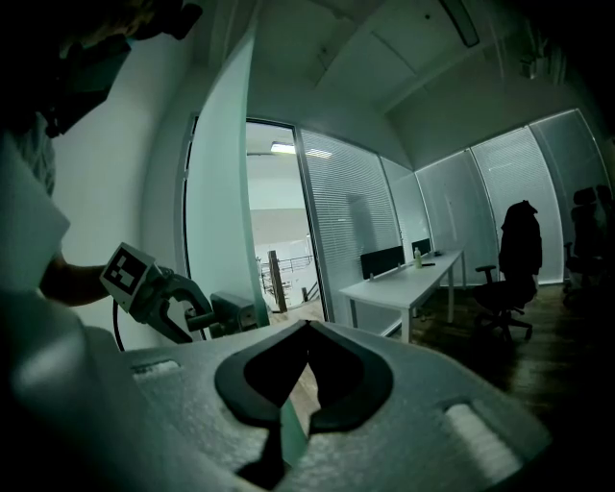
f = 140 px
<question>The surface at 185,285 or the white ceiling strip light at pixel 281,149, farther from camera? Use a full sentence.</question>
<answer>Between the surface at 185,285 and the white ceiling strip light at pixel 281,149, the greater distance from the camera belongs to the white ceiling strip light at pixel 281,149.</answer>
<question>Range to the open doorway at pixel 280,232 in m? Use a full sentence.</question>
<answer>Relative to the camera, the open doorway at pixel 280,232 sits at a depth of 2.73 m.</answer>
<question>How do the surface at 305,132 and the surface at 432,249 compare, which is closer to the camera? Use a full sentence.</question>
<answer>From the camera's viewpoint, the closer of the surface at 305,132 and the surface at 432,249 is the surface at 305,132.</answer>
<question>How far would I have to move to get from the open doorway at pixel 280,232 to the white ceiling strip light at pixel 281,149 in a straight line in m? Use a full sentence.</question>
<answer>The actual distance between the open doorway at pixel 280,232 and the white ceiling strip light at pixel 281,149 is close to 1.46 m.</answer>
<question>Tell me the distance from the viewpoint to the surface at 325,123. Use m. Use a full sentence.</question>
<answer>Along the camera's viewing axis, the surface at 325,123 is 1.26 m out.</answer>
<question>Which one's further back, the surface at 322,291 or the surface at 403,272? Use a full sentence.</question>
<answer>Comparing the surface at 403,272 and the surface at 322,291, the more distant object is the surface at 403,272.</answer>
